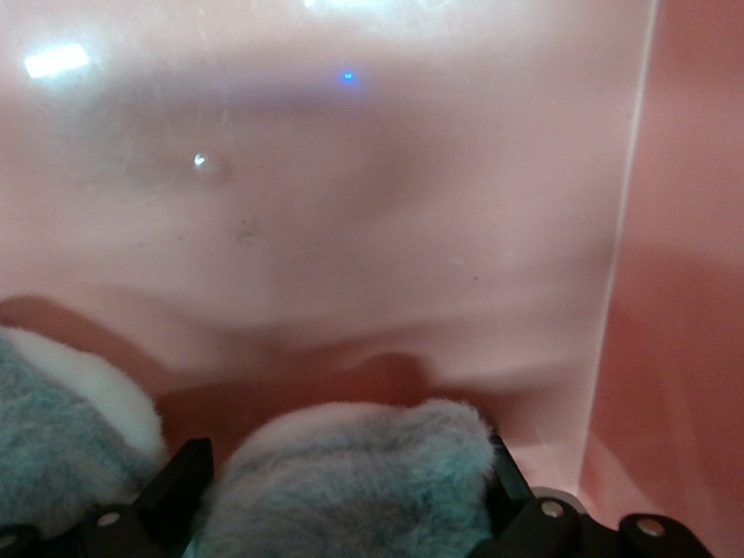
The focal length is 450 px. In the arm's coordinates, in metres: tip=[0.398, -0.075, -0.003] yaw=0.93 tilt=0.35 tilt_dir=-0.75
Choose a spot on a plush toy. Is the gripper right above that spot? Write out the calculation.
Plush toy: pixel (337, 479)
Where the gripper would land: (345, 440)
Offset right in the picture ≈ 0.002 m
Offset up in the picture ≈ 0.021 m (as if seen from straight overhead; perspective puts the point's pixel below the landing spot)
Picture right, in the arm's axes = (cos(yaw), sin(yaw)) = (cos(0.93), sin(0.93)) = (0.598, 0.802)
Picture up, in the arm's axes = (-sin(yaw), cos(yaw)) = (-0.802, 0.598)
Move = offset right × picture right + offset up × picture up = 0.002 × (0.598, 0.802) + 0.021 × (-0.802, 0.598) = (-0.016, 0.014) m
New position = tip + move = (0.398, -0.075) + (-0.016, 0.014) = (0.382, -0.061) m
Length of the move = √((-0.016)² + 0.014²) = 0.021 m
Lined up (within 0.02 m)? 0.021 ≥ 0.02, so no
